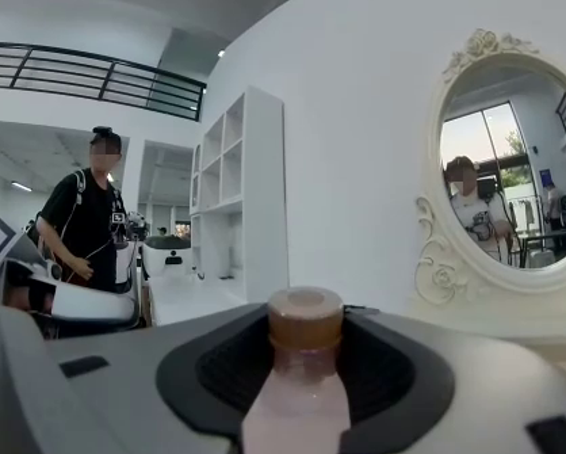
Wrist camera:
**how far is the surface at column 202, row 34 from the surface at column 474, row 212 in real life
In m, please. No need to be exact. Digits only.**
5.14

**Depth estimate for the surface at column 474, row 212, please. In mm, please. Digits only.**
405

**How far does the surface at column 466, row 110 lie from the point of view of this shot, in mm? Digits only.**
387

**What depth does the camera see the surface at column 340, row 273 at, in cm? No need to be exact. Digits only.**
81

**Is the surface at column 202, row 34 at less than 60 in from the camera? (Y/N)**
N

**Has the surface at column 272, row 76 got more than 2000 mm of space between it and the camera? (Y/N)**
N

